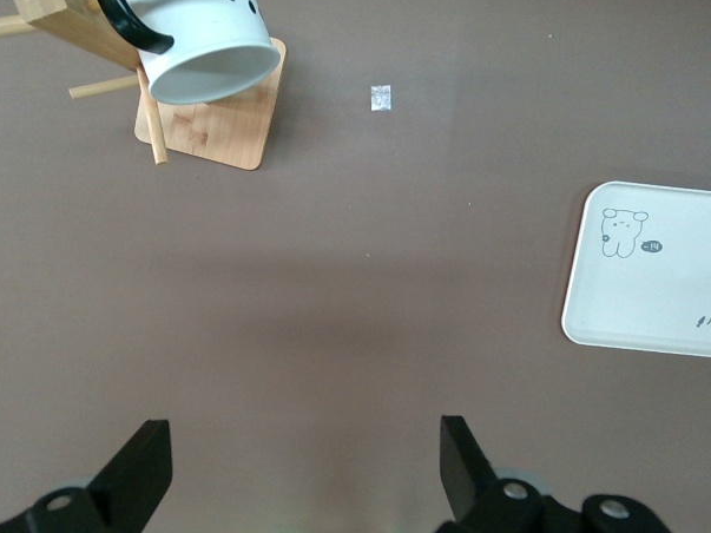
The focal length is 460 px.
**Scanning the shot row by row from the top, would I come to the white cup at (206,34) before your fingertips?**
yes

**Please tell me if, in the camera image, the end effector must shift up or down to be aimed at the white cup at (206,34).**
up

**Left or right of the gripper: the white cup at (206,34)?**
left

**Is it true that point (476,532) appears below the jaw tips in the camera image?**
yes

